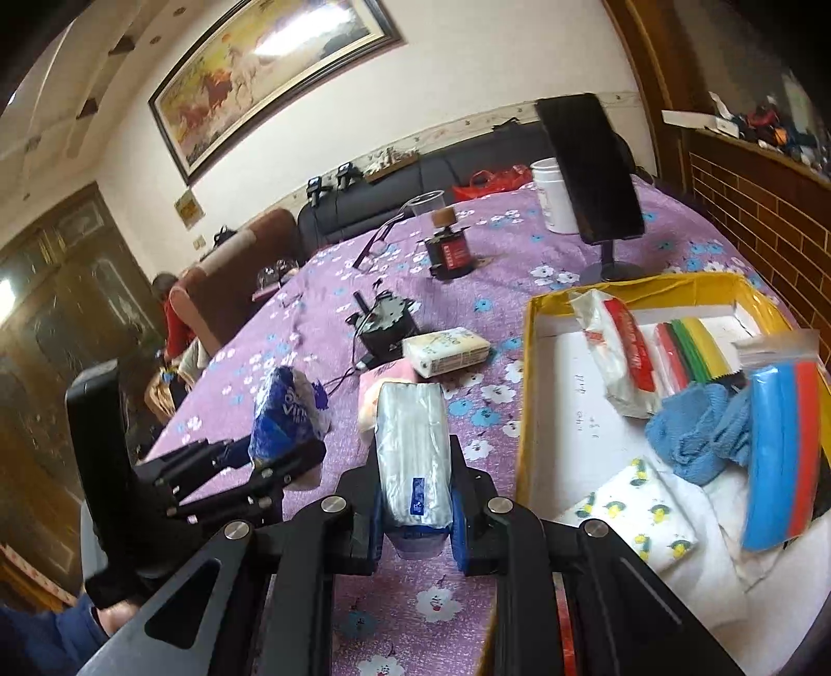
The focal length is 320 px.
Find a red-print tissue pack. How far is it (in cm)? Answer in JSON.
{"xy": [616, 354], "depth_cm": 16.7}
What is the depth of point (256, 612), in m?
0.049
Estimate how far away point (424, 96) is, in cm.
128.8
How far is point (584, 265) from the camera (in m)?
0.331
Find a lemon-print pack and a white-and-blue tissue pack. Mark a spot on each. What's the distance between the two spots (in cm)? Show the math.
Lemon-print pack: pixel (644, 515), depth ≈ 9.6 cm
White-and-blue tissue pack: pixel (413, 447), depth ≈ 9.9 cm
Offset across the image ≈ 10.5 cm
Depth offset = 9.9 - 9.6 = 0.3 cm
Straight-line distance = √(offset across the image² + depth offset²) = √(10.5² + 0.3²) = 10.5 cm
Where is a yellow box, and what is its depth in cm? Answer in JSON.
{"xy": [525, 395], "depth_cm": 18.2}
